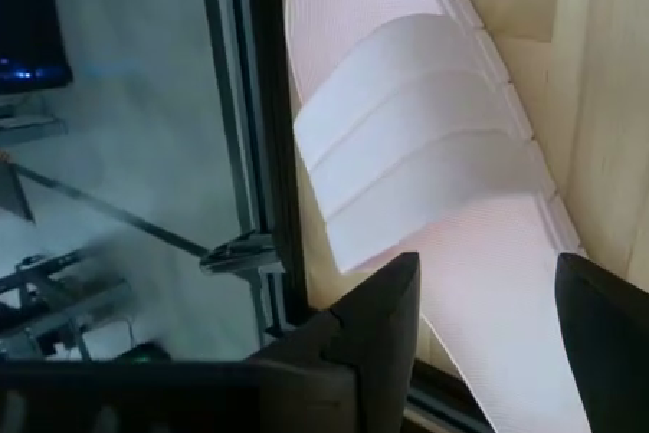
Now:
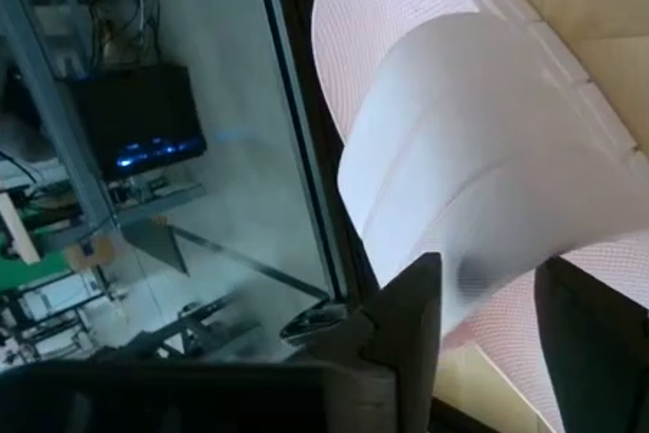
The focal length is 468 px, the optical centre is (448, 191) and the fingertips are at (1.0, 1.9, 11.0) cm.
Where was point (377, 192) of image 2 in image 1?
[334, 143]
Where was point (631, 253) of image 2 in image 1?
[517, 208]
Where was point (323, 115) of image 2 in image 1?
[273, 67]
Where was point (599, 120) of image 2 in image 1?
[514, 115]
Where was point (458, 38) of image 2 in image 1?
[424, 36]
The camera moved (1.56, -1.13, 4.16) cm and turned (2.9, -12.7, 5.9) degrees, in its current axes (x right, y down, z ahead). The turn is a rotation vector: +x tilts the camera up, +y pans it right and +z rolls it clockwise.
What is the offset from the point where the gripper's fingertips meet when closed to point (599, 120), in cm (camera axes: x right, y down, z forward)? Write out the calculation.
In image 1: (514, 115)
Lens distortion: too large to triangulate
Depth by eye ≈ 13.7 cm
Right of the camera = (x - centre x) × depth / focal length = (599 - 448) × 13.7 / 468 = 4.4 cm
Down from the camera = (y - centre y) × depth / focal length = (120 - 191) × 13.7 / 468 = -2.1 cm
From the fingertips = (right, down, depth) - fingertips = (4.4, -2.1, 13.7) - (1.0, 1.9, 11.0) = (3.4, -4.0, 2.7) cm
Would closing now pinch that exact spot? no
